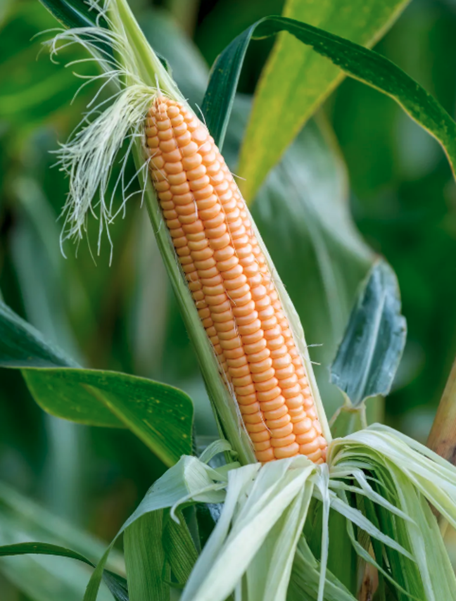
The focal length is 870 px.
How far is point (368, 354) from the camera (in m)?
0.480
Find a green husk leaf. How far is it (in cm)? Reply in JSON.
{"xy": [371, 338], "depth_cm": 49.1}
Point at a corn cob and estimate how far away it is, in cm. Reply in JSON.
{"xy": [232, 286], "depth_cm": 38.9}
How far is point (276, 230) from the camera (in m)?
0.680
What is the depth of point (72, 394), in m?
0.489
